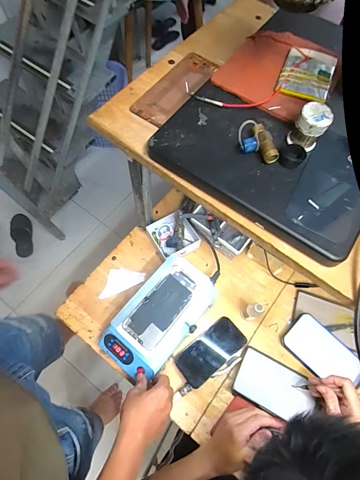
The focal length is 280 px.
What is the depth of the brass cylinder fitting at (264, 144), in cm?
32.0
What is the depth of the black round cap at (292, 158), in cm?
32.3
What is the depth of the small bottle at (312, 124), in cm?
31.8
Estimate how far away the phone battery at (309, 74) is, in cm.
36.9
